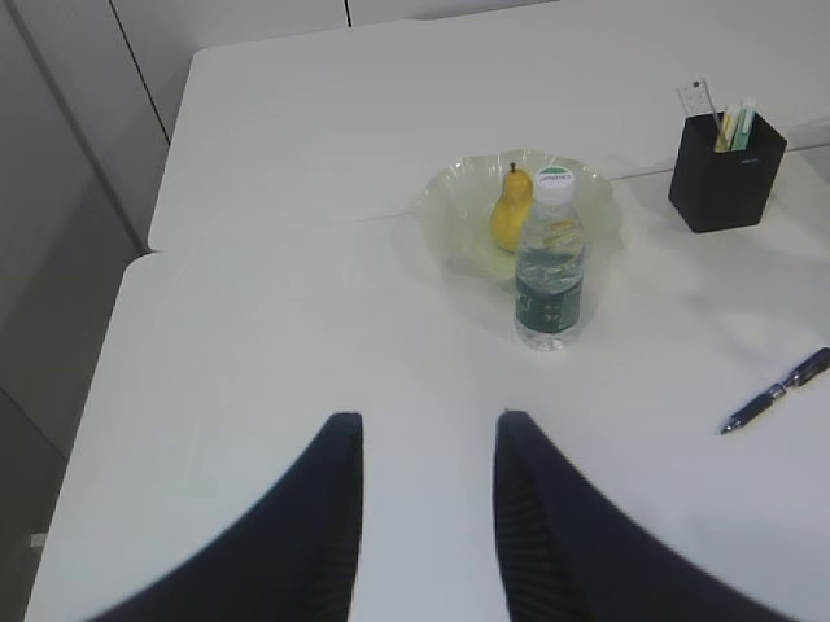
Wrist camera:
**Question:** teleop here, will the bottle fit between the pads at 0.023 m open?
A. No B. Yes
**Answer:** A

